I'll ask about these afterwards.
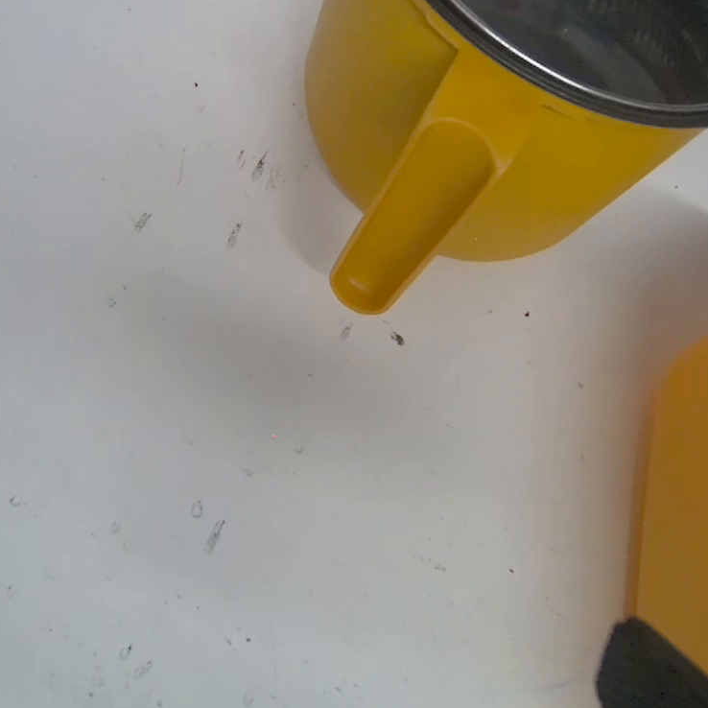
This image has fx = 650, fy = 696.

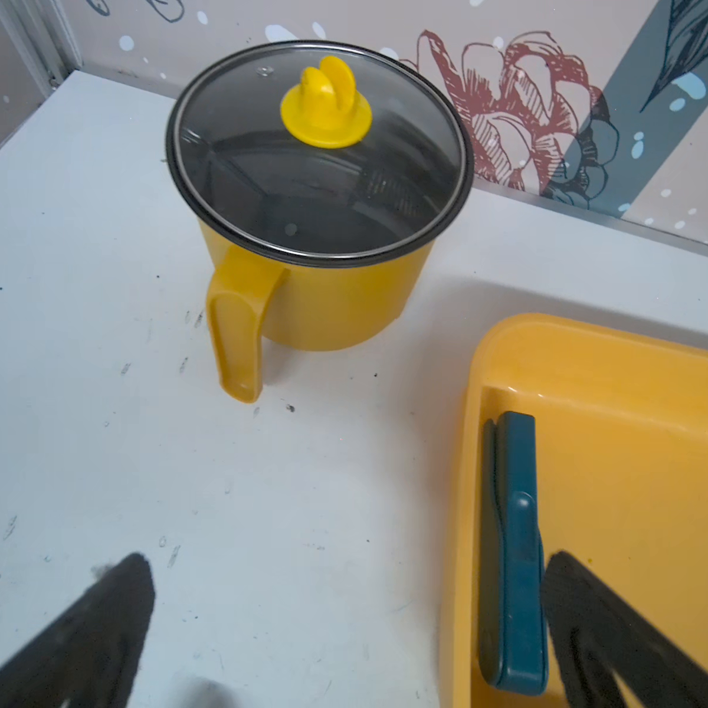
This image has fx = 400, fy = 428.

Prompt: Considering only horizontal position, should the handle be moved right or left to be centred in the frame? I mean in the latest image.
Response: right

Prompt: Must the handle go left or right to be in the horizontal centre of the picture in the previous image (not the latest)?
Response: left

